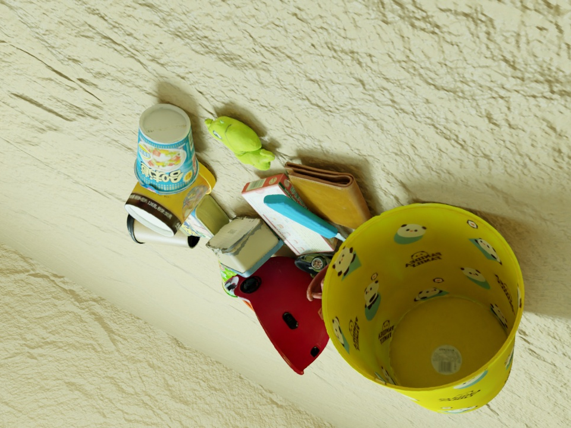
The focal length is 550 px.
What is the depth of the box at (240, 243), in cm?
92.5
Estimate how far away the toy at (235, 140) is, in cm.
73.5
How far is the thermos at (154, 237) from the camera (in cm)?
113.0
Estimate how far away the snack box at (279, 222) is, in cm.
84.2
